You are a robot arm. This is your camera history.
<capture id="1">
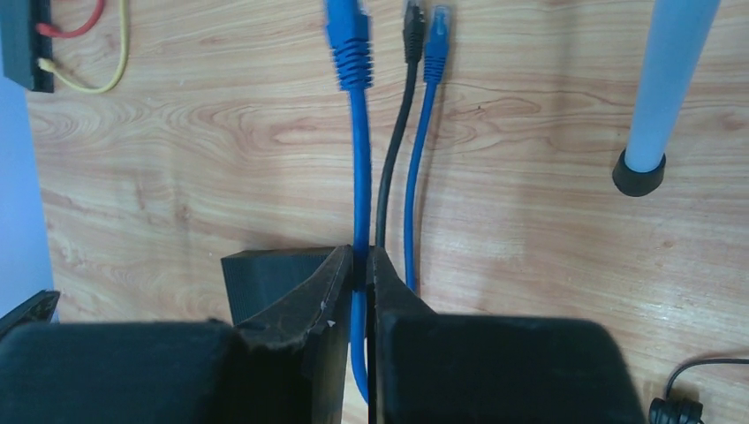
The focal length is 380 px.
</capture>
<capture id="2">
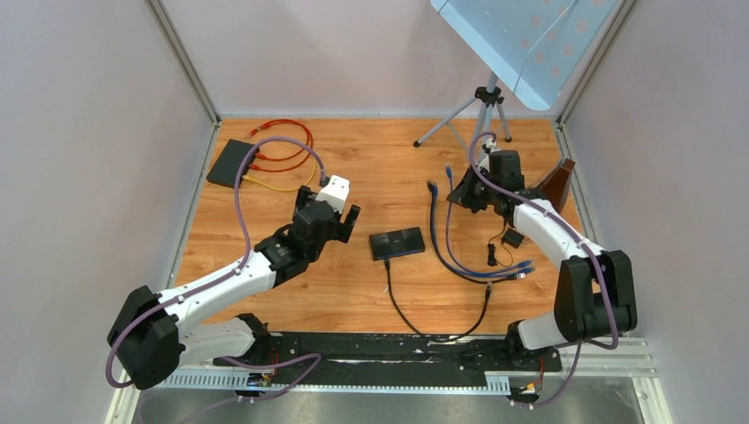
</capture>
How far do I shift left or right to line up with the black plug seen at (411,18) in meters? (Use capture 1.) right by 0.030 meters
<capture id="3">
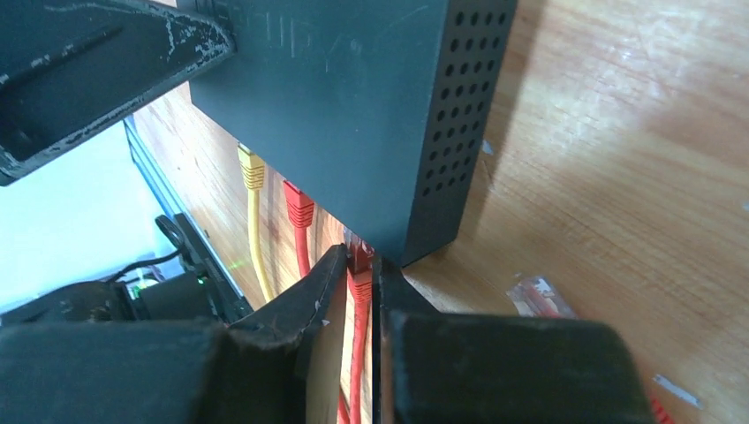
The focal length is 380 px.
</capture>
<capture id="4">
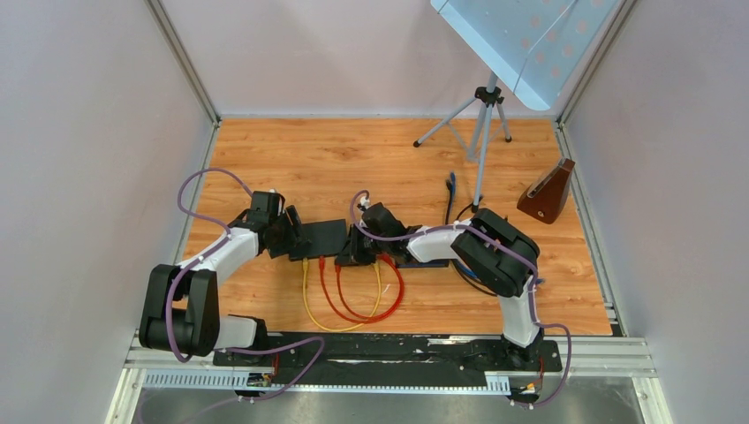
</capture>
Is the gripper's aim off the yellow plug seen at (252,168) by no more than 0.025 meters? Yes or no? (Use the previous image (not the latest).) no
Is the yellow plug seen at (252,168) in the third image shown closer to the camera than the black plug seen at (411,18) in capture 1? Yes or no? yes
